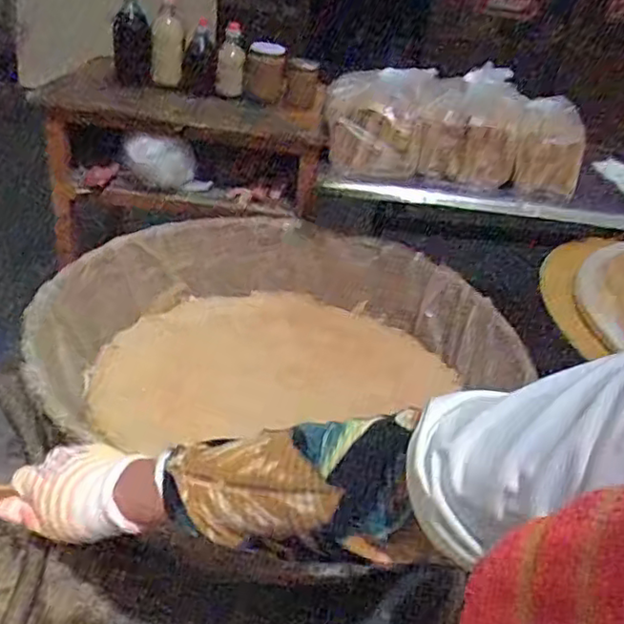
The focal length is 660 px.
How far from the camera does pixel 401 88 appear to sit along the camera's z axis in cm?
116.0

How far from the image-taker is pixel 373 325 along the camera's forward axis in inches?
50.37

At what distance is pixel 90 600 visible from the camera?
41.86 inches

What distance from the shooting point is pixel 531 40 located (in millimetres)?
1219

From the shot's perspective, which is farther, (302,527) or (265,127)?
(265,127)

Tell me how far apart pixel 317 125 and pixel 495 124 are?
318mm

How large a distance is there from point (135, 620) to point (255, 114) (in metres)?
0.923

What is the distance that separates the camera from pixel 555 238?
1167 millimetres

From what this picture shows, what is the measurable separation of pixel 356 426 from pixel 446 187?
0.784 meters

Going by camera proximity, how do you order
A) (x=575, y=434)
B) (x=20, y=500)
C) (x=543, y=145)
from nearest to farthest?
1. (x=575, y=434)
2. (x=20, y=500)
3. (x=543, y=145)

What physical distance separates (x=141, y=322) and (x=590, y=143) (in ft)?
2.770

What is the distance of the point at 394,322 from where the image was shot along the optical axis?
1271mm

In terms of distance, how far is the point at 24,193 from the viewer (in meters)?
1.462

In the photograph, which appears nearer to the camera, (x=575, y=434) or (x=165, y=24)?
(x=575, y=434)

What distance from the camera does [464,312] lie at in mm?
1137

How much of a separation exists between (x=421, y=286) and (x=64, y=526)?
85.0 cm

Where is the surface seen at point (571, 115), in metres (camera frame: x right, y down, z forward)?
(0.449, -0.340, 1.137)

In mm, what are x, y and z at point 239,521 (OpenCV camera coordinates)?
(-52, 151, 472)

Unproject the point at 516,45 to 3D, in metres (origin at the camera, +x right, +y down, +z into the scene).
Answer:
(0.396, -0.516, 1.268)

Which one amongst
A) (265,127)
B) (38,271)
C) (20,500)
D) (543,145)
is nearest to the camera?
(20,500)

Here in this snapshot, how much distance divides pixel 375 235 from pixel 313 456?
0.814m

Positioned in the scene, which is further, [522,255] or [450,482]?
[522,255]

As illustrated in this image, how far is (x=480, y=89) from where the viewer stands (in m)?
1.156
